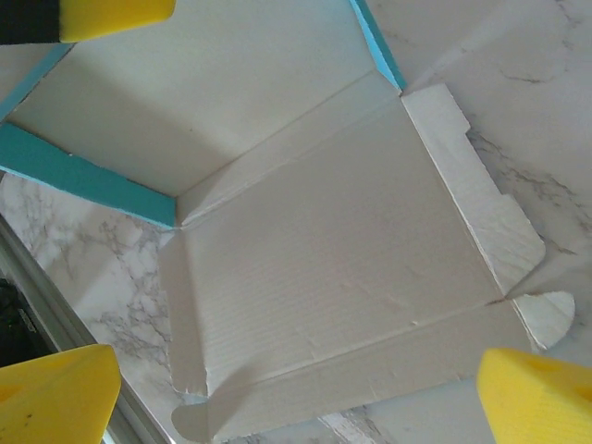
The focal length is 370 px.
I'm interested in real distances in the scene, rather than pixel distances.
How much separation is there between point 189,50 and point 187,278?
0.528 feet

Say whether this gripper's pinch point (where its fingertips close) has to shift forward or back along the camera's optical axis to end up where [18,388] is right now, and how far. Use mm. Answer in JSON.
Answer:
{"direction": "back", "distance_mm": 24}

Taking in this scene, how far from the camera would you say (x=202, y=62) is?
7.74 inches

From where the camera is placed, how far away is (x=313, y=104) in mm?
252

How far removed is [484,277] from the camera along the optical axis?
0.176 m

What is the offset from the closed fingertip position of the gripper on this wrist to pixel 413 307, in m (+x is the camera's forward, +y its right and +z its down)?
(0.096, 0.061, 0.007)

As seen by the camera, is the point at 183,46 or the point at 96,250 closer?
the point at 183,46

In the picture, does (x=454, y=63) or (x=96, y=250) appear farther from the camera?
(x=96, y=250)

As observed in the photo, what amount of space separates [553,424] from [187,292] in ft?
0.799

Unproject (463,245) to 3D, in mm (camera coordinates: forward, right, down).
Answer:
(184, 85, 10)

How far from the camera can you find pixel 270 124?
255 mm

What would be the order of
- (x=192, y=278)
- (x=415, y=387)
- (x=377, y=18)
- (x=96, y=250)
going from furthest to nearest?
(x=96, y=250) > (x=192, y=278) > (x=377, y=18) > (x=415, y=387)

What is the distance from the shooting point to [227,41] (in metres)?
0.189

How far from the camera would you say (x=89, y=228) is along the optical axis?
1.192 ft

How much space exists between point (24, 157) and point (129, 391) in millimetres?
186

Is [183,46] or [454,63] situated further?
[454,63]

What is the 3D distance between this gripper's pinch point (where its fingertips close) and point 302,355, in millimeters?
128

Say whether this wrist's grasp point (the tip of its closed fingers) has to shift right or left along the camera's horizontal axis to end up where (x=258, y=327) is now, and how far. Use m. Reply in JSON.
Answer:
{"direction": "left", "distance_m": 0.025}

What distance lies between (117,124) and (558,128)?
0.240 metres

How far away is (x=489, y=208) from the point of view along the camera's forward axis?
18.2 cm

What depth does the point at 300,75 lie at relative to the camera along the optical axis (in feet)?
0.731

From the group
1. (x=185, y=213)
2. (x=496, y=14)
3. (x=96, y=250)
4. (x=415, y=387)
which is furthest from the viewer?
(x=96, y=250)

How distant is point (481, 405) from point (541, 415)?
10.9cm

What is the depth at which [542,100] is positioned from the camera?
181mm

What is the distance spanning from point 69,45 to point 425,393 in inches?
8.89

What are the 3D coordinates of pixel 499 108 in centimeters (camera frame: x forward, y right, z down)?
(19.0, 10.8, -6.1)

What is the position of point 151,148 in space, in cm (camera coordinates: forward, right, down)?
(24.5, -9.8, -5.2)
